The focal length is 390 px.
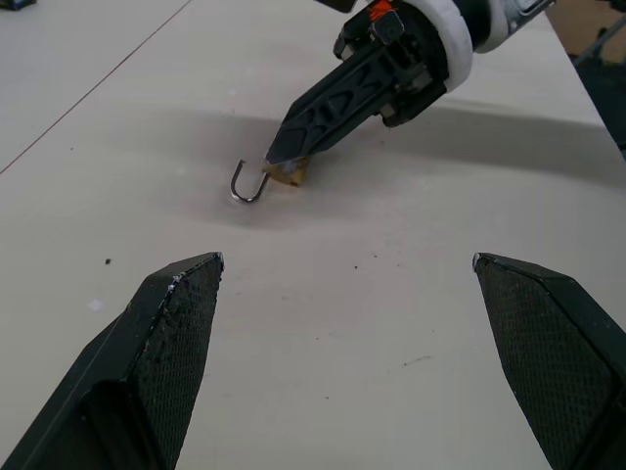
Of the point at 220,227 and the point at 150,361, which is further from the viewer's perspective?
the point at 220,227

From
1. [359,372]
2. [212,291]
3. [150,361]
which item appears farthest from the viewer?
[359,372]

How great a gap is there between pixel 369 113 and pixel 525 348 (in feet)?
0.48

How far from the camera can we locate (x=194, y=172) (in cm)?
22.0

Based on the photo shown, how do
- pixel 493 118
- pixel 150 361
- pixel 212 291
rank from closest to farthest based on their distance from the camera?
pixel 150 361, pixel 212 291, pixel 493 118

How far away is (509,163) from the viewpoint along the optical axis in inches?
9.62

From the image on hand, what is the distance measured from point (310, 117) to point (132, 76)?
0.17m

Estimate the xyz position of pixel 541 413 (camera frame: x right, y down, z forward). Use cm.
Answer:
(4.4, 3.4, 7.3)

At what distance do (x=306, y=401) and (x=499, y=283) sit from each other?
0.264 ft

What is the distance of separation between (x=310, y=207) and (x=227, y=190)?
47mm

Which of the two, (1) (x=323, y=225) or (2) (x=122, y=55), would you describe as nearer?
(1) (x=323, y=225)

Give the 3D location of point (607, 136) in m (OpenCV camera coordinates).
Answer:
(0.216, -0.074, 0.279)

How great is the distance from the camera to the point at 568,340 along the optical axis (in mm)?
66

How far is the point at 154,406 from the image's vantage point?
62 millimetres

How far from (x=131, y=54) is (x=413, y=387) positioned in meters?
0.32

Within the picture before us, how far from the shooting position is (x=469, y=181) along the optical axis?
0.752ft

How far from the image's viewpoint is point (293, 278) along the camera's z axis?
0.18 metres

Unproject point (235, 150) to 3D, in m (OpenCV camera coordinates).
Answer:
(-0.047, -0.053, 0.234)

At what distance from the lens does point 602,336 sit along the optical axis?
6.2cm

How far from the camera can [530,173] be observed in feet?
0.79

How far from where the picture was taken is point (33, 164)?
221mm

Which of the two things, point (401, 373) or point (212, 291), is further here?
point (401, 373)

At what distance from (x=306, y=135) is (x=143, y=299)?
5.83 inches
